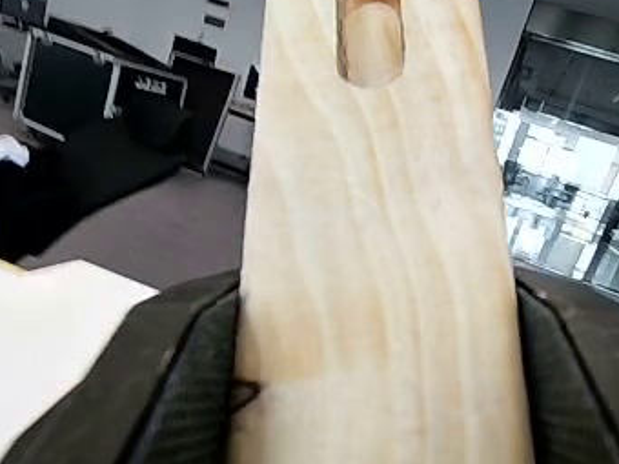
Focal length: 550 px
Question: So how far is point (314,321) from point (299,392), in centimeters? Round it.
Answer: 1 centimeter

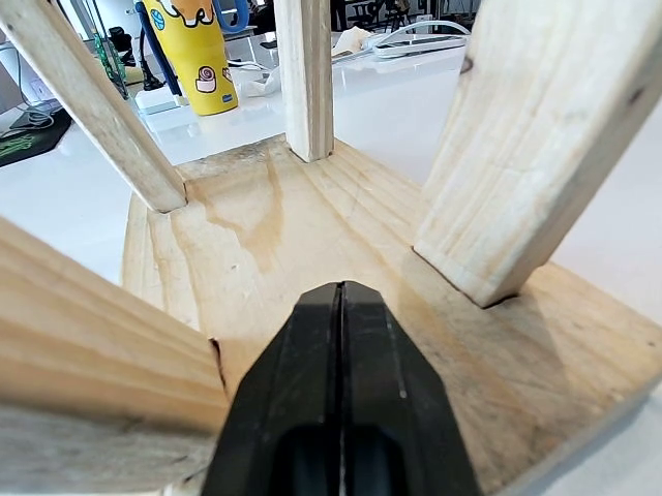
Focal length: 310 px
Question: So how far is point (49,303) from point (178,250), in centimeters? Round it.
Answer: 9 centimeters

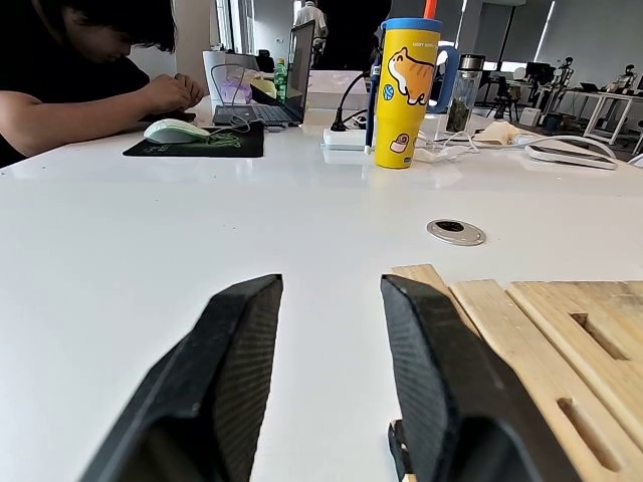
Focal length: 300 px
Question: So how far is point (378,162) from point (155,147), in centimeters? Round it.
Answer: 43 centimeters

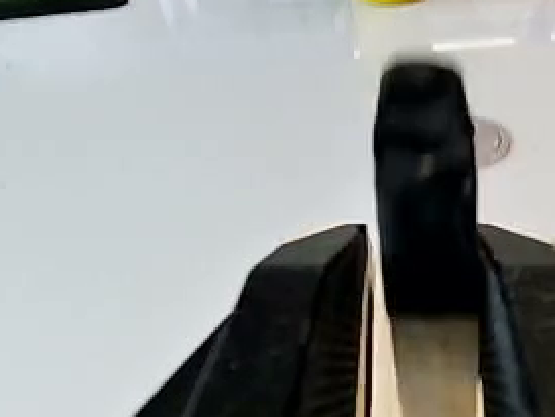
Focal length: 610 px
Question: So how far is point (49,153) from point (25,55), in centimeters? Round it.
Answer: 18 centimeters

